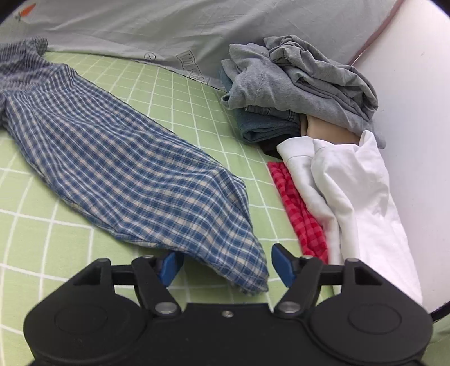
the red checked cloth at (301, 208) observed depth: 27.3 centimeters
depth of the white garment at (348, 192): 23.2 centimeters
camera-to-long plaid sleeve at (121, 166) distance: 16.5 centimeters
camera depth of point (126, 167): 16.6 centimeters
point (285, 349) camera depth: 4.0 centimeters
measured distance the long plaid sleeve at (121, 166) to the red checked cloth at (301, 208): 22.5 centimeters
point (201, 107) distance from viewpoint: 36.8 centimeters
